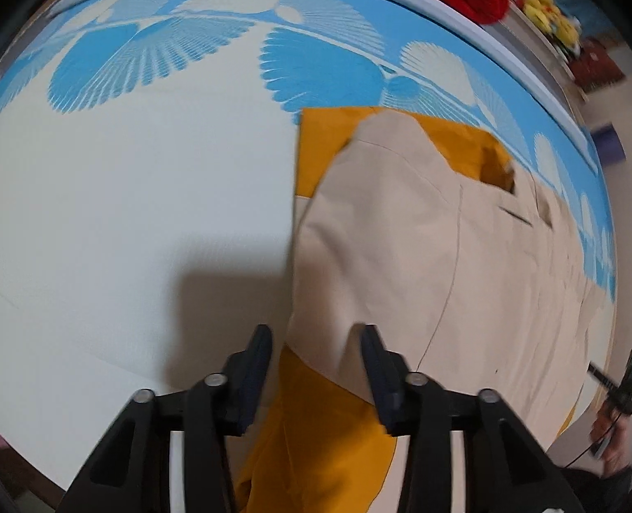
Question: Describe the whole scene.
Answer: A beige and mustard-yellow cloth item lies on a white table with a blue and white leaf-like pattern around its edge. Black gripper jaws reach in from the bottom, and a hand holding a black device is visible at the right. Some red, yellow and purple items are in the background at the top right.

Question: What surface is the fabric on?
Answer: A white table with a blue patterned border

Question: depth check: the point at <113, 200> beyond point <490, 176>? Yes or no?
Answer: No

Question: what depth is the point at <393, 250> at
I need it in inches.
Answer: 5.2 inches

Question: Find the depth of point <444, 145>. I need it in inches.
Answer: 7.6 inches

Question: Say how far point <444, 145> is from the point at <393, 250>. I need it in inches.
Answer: 5.3 inches

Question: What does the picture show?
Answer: Black gripper fingers are over a table where a beige and mustard-yellow piece of fabric, possibly a garment, is lying.

